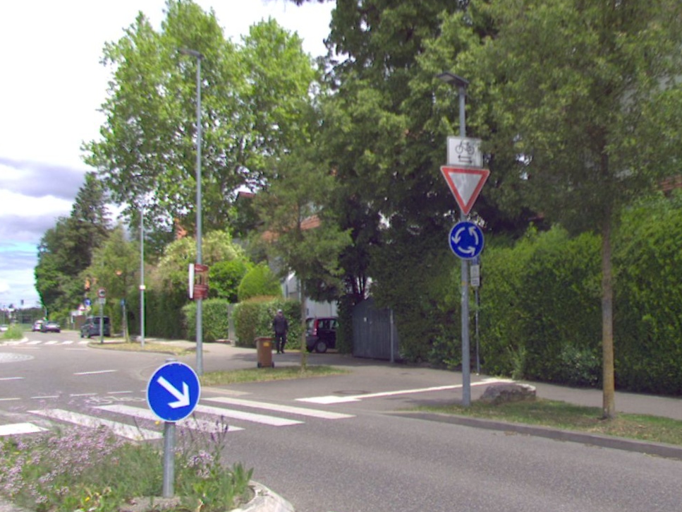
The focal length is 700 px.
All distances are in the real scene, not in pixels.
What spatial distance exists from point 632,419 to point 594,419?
23.3 inches

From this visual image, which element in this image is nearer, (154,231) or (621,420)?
(621,420)

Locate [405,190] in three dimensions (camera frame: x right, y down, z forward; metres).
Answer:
(1.84, -1.77, 19.69)

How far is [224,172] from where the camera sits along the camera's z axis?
1982 inches

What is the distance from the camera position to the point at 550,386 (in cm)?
1500

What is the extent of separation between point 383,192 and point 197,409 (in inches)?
369

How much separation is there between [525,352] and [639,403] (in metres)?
4.32

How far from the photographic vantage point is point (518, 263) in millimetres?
16784

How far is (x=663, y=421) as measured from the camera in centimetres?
973

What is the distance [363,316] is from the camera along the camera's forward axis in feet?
79.9

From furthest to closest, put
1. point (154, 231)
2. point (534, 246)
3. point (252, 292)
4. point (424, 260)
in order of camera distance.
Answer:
point (154, 231) > point (252, 292) > point (424, 260) > point (534, 246)

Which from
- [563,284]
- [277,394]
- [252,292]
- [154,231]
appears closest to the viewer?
[277,394]

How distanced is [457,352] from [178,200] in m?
34.8

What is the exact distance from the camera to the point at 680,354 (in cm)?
1216

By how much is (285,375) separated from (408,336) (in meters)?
4.11

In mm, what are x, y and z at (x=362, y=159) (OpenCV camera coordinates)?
(631, -2561, 19611)

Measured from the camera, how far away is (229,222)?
2165 inches

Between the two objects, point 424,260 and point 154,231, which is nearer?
point 424,260

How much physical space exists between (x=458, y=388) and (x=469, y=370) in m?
3.77

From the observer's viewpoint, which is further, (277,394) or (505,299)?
(505,299)

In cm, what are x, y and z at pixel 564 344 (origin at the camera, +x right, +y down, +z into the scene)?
(491, 189, 1498)

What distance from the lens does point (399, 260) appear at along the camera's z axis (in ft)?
69.0

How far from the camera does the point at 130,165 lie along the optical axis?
50.7 m
